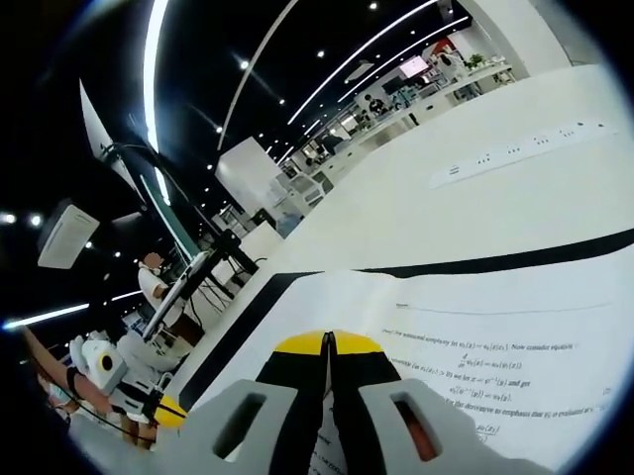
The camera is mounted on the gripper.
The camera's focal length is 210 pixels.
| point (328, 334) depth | 11 cm |
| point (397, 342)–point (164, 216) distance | 48 cm |
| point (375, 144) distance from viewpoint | 244 cm |
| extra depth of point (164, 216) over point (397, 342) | 25 cm |
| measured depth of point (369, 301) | 14 cm |
